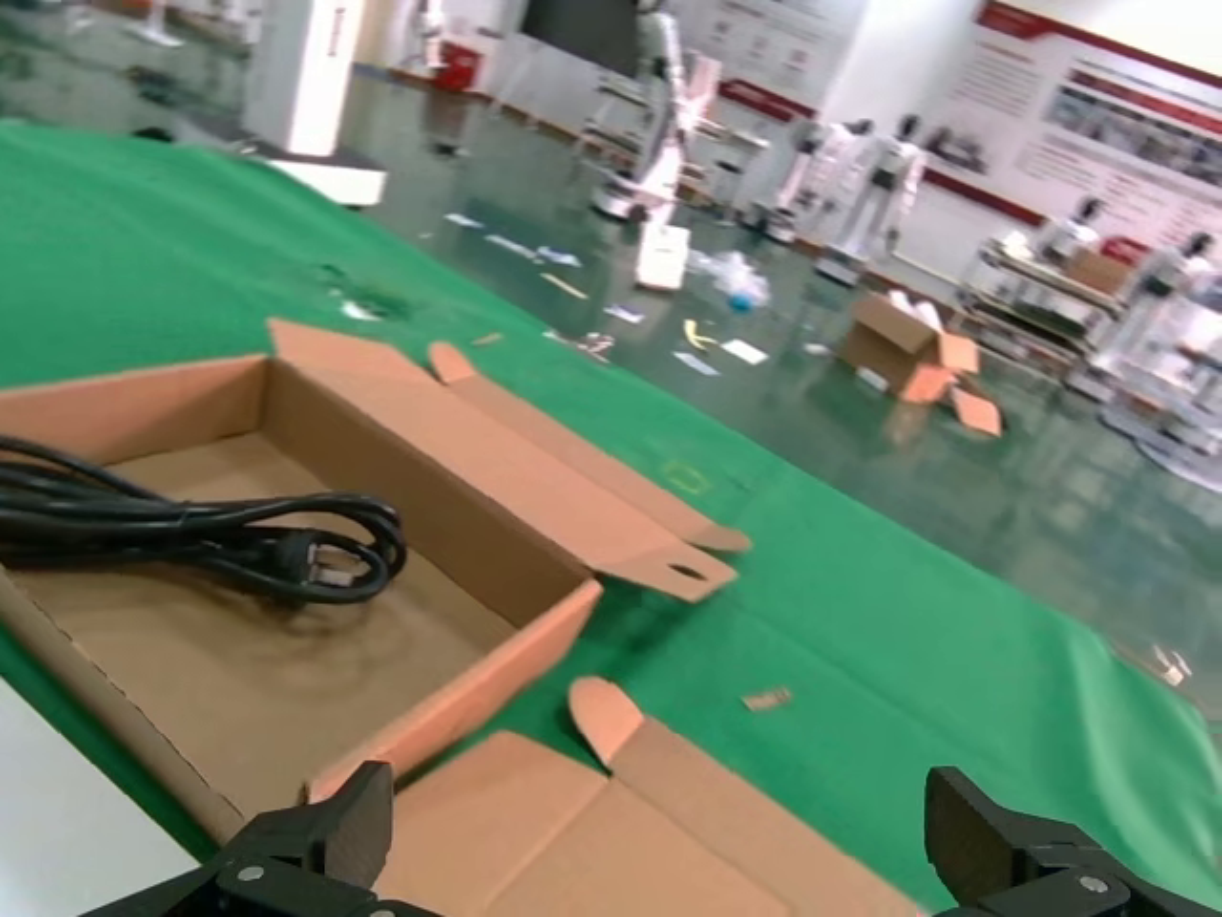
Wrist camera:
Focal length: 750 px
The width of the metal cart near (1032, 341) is 785 mm.
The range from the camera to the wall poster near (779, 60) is 6887 mm.
